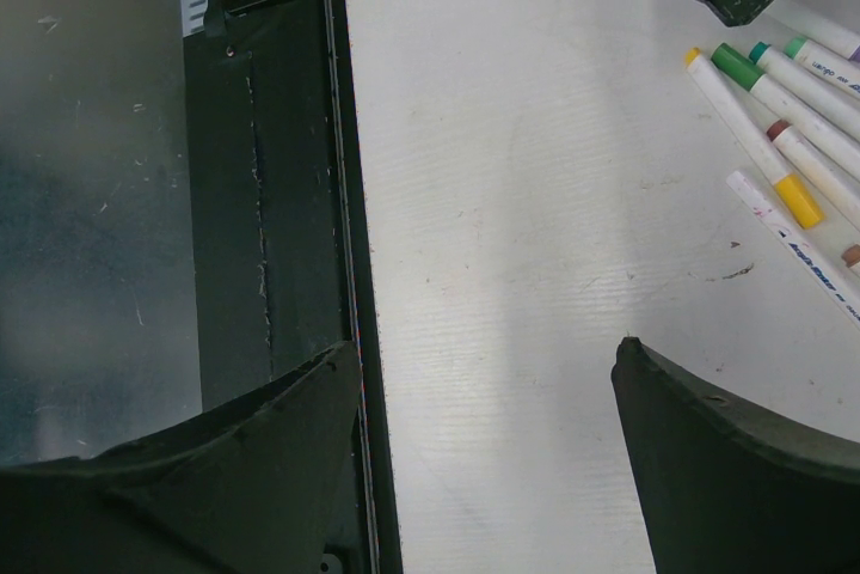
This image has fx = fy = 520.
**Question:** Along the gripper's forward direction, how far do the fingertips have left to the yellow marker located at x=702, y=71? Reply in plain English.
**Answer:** The yellow marker located at x=702, y=71 is 20.9 centimeters ahead.

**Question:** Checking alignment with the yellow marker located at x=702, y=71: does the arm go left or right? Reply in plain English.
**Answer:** It's right for the yellow marker located at x=702, y=71.

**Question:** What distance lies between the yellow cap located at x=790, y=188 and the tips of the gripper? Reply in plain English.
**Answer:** 22.5 centimeters in a straight line.

